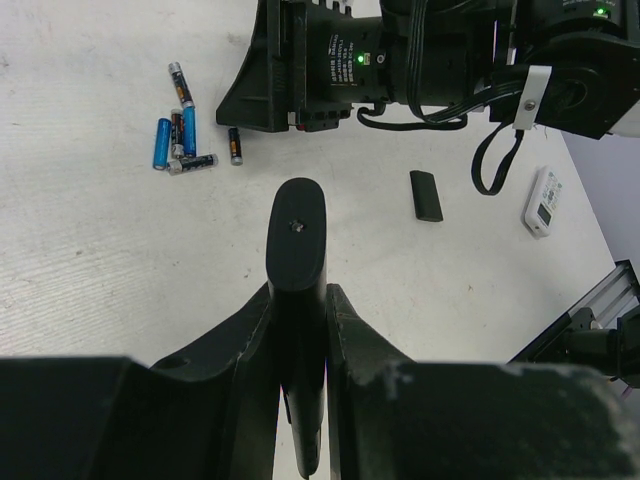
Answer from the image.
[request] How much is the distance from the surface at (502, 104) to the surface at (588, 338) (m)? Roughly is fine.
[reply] ~0.45 meters
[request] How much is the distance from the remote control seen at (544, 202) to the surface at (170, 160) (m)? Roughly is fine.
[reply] ~0.54 meters
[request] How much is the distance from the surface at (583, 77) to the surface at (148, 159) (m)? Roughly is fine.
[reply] ~0.30 meters
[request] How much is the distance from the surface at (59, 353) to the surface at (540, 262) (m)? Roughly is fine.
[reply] ~0.61 meters
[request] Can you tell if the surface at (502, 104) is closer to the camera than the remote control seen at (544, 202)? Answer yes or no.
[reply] Yes.
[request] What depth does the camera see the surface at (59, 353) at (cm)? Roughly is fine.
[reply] Approximately 26 centimeters.
